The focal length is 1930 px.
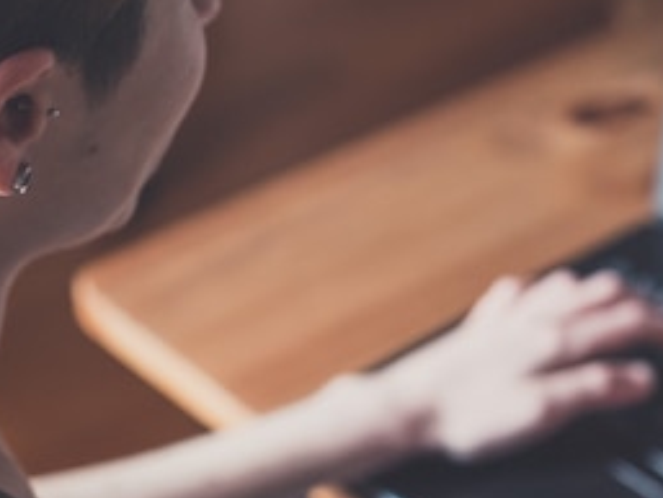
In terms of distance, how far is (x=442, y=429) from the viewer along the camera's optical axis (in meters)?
1.20

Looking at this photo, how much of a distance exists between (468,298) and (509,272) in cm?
4

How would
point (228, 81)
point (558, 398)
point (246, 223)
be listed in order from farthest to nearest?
point (228, 81)
point (246, 223)
point (558, 398)

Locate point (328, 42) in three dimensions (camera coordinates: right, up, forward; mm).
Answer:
(-4, 318, 2966)

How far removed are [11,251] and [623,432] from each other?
0.45 metres

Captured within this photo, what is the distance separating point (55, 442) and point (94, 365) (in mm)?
153

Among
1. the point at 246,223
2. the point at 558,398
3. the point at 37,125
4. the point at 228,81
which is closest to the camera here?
the point at 37,125

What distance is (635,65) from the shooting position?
1.57m

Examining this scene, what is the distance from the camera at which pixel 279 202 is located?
145 cm

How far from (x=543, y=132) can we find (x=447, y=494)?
0.41 meters

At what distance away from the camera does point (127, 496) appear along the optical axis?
3.90 feet

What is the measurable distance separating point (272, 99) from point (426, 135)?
4.44ft

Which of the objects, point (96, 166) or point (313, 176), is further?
point (313, 176)

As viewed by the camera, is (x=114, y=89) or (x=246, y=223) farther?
(x=246, y=223)

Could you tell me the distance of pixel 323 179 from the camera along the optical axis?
147 cm

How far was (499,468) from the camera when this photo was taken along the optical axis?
3.91 ft

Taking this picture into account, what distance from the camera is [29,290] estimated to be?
2.50 meters

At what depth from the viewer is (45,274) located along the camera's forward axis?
2528mm

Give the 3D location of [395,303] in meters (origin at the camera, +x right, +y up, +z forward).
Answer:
(0.04, -0.04, 1.35)

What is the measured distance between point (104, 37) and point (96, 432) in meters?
1.50

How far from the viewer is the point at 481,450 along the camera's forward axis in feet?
3.90

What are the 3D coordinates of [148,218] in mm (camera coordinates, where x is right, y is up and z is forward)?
(-248, 42, 2601)

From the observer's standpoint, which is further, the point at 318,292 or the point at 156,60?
the point at 318,292
